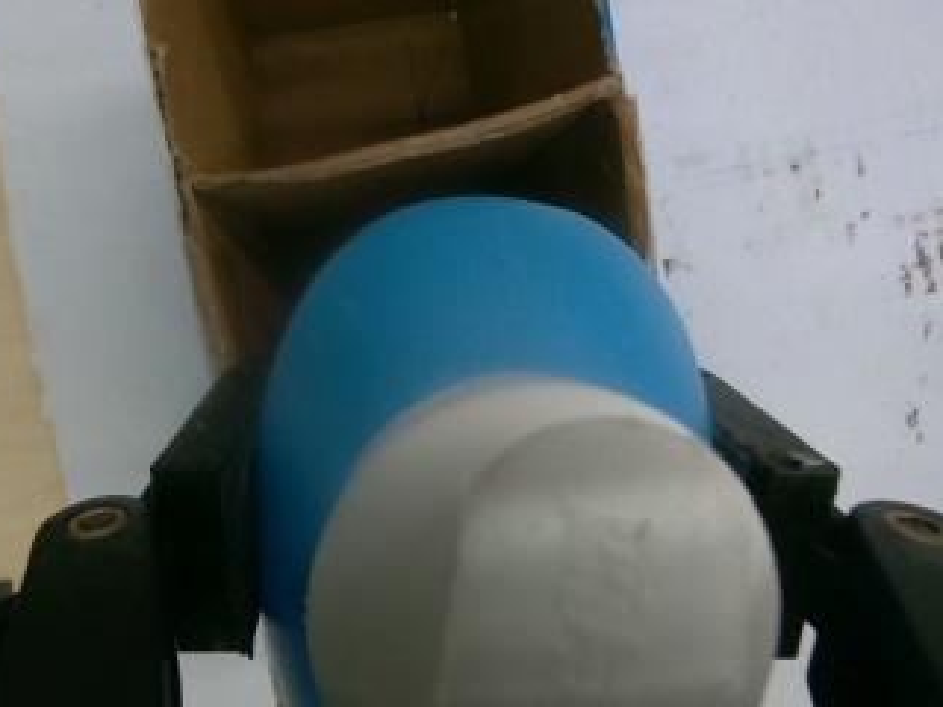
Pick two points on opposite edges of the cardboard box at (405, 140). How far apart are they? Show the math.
Actual span ≈ 9.5 cm
Endpoints: (178, 185), (623, 98)
Span in the image = √((623 − 178)² + (185 − 98)²) = 453 px
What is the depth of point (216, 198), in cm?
14.1
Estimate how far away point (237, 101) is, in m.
0.223
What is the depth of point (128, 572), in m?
0.061
